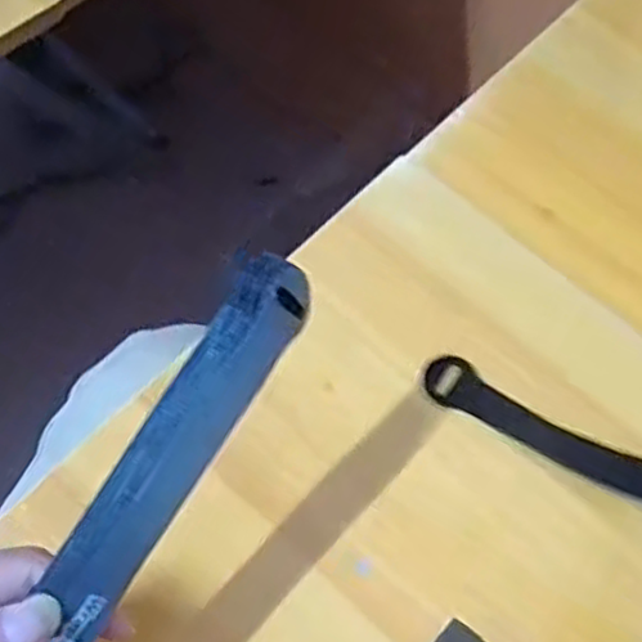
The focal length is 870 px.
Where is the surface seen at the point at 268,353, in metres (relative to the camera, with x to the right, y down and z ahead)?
(-0.019, 0.012, 0.315)

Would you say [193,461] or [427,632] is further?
[427,632]

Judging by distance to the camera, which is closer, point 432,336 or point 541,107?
point 432,336

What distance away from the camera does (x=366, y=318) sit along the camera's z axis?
43.8 cm

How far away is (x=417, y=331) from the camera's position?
1.444ft

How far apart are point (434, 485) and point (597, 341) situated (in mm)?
115

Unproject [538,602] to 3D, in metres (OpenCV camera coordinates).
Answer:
(0.097, 0.126, 0.389)

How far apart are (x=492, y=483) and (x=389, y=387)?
2.61 inches

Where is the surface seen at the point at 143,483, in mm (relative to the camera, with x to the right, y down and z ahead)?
(-62, 57, 303)

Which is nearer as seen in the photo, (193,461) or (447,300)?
(193,461)

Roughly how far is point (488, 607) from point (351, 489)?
0.262ft

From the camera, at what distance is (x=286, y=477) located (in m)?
0.40

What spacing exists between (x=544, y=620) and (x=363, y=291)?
0.18 metres

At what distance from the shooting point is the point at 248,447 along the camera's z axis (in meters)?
0.40

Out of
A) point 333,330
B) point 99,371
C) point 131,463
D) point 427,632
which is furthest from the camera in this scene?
point 99,371

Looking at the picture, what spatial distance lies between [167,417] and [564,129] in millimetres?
310

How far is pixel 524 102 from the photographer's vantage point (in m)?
0.51

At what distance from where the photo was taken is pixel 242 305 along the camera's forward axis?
309 mm

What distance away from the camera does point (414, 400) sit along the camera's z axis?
427 millimetres

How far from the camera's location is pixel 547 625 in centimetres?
38.4

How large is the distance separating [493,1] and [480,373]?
448mm

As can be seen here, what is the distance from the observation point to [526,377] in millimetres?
435

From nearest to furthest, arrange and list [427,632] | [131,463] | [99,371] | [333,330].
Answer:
[131,463], [427,632], [333,330], [99,371]
